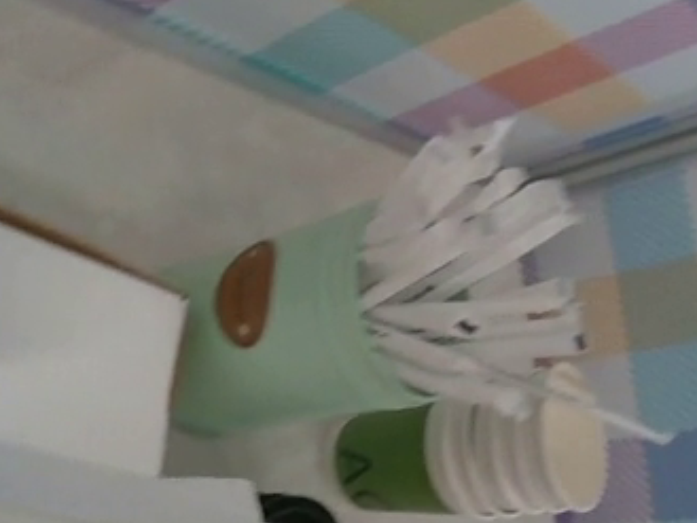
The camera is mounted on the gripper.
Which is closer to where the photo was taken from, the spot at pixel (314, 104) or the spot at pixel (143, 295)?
Of the spot at pixel (143, 295) and the spot at pixel (314, 104), the one nearer the lens is the spot at pixel (143, 295).
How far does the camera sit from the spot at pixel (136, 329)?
Seen from the camera, the spot at pixel (136, 329) lies at a depth of 39.1 cm.
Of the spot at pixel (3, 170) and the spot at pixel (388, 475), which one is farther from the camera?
Ranking the spot at pixel (388, 475) and the spot at pixel (3, 170) by depth, the farther comes out as the spot at pixel (388, 475).
